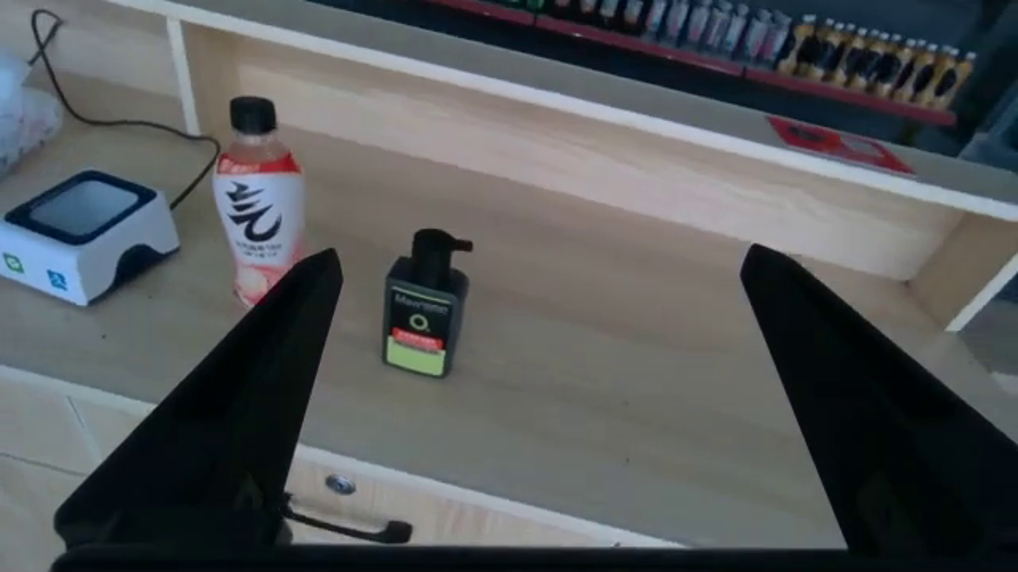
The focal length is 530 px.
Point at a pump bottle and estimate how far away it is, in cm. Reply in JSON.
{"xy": [423, 310], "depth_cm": 42.3}
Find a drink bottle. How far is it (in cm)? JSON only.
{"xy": [260, 199], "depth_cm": 37.1}
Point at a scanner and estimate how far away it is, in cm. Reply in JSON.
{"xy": [80, 231], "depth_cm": 44.8}
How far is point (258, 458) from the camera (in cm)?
8.0
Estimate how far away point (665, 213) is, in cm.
78.6
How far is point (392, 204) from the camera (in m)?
0.677
